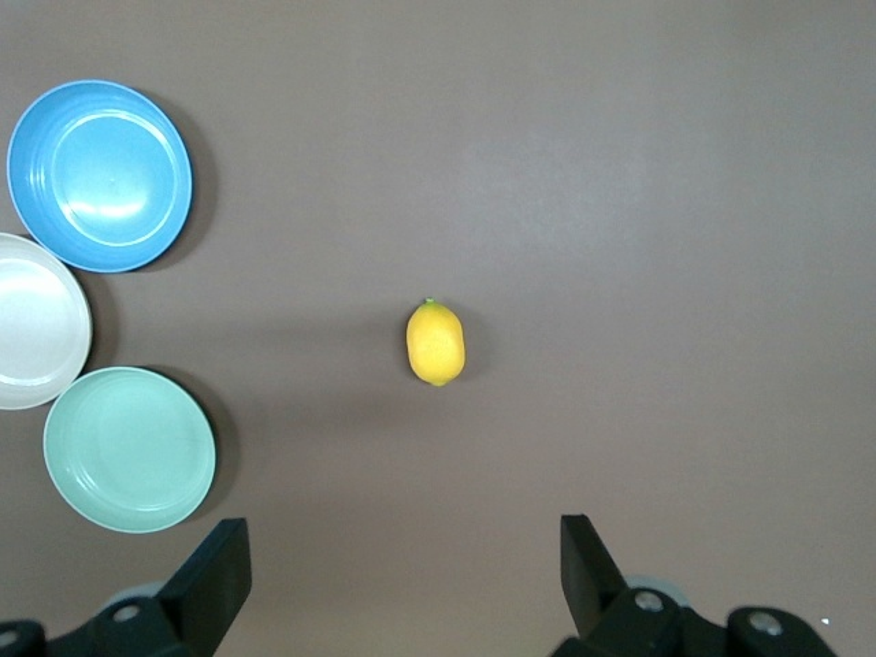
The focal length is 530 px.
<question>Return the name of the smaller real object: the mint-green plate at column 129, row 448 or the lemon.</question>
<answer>The lemon</answer>
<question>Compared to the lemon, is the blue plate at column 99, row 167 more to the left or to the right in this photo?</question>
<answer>Left</answer>
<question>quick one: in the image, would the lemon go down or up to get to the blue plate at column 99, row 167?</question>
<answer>Up</answer>
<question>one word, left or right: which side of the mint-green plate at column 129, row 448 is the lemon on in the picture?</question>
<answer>Right</answer>
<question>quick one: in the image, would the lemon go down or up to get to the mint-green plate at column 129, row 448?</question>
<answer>Down</answer>
